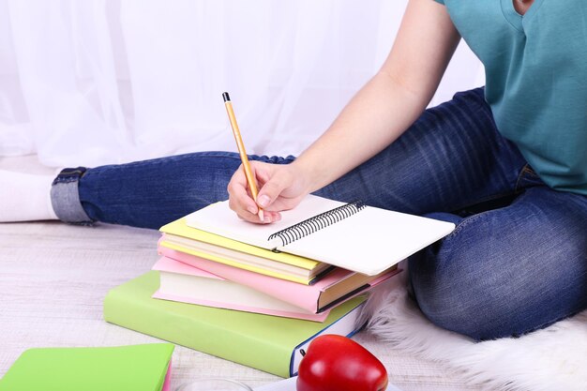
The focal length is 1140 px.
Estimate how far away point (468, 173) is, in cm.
161.4
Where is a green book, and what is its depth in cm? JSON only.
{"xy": [224, 327], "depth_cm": 135.3}
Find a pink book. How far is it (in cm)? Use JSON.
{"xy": [286, 289], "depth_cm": 130.4}
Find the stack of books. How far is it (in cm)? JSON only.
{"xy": [267, 279], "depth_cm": 131.8}
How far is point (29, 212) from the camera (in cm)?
181.3
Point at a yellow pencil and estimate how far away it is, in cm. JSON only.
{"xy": [242, 151], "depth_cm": 136.6}
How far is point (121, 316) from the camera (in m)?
1.440
